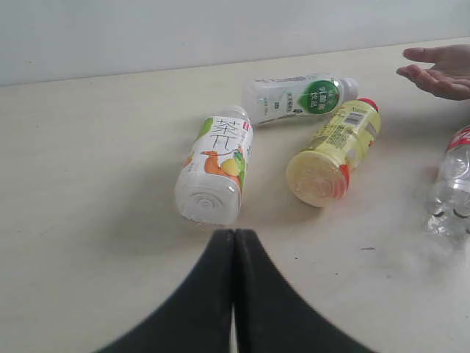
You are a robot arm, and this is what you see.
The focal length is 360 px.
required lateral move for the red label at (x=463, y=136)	Right.
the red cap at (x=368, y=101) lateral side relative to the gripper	Right.
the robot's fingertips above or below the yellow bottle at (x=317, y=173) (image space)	Below.
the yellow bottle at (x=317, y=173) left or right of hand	Right.
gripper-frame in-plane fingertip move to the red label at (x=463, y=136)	10.3 inches to the right, then 2.0 inches down.
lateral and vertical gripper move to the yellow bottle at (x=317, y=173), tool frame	3.3 inches to the right, then 2.8 inches down.
